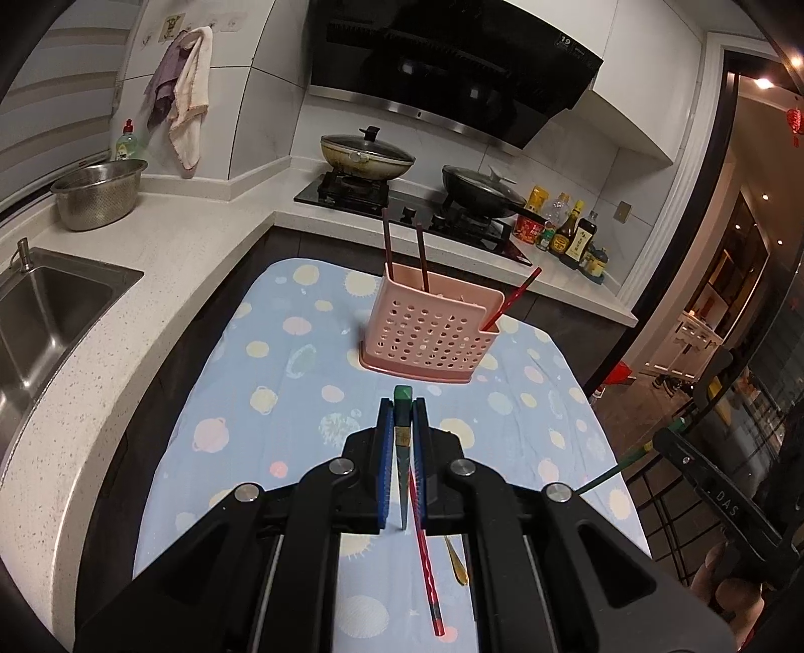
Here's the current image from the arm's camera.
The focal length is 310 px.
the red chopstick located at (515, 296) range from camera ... 45.3 centimeters.
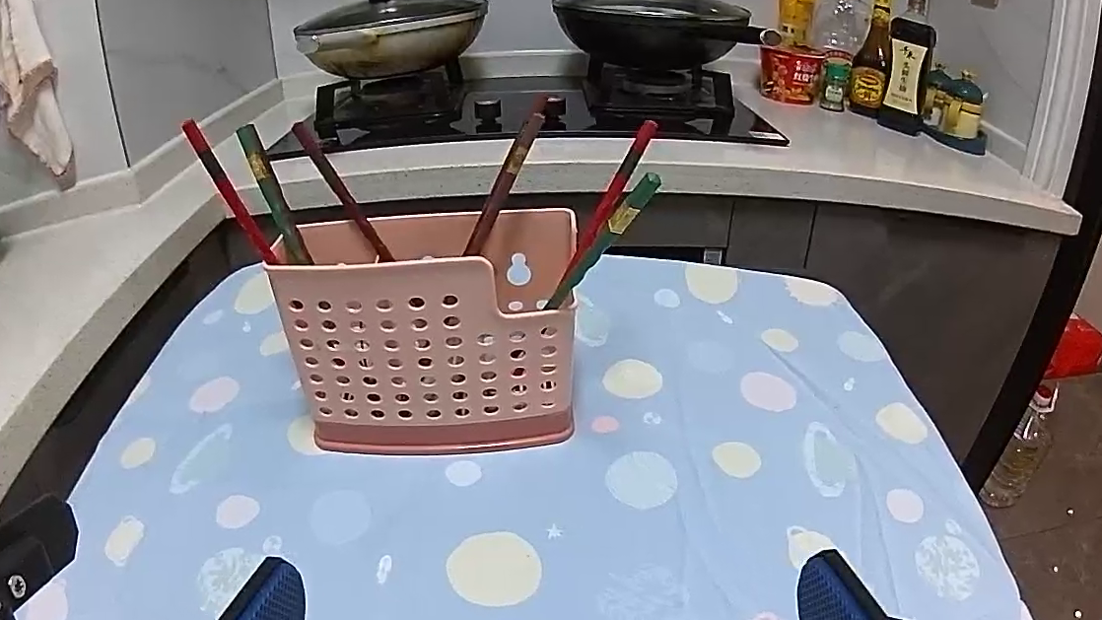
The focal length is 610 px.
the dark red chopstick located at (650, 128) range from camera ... 34.3 centimeters.
